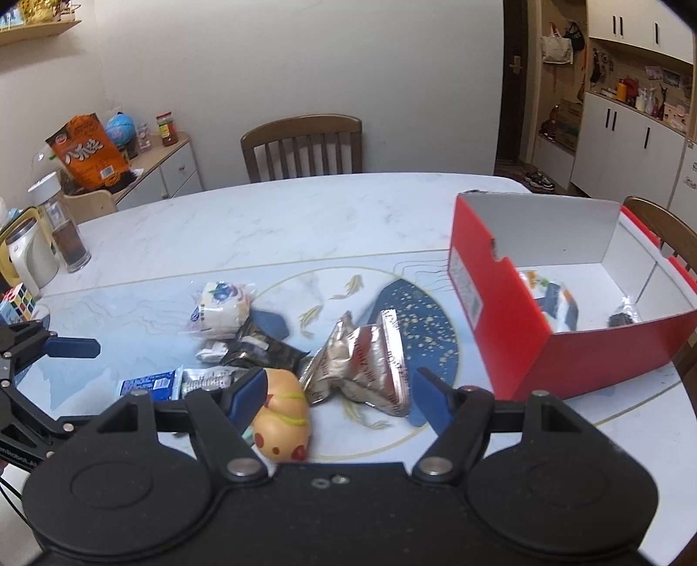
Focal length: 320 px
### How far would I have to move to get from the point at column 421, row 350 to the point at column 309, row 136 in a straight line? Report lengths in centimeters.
106.4 cm

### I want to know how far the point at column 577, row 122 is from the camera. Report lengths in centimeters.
175.9 cm

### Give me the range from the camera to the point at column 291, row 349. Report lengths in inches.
11.8 in

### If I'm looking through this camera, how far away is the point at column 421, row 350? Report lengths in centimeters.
31.5 cm

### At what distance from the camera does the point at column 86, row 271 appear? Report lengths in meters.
0.483 m

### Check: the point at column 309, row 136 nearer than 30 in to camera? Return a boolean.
False

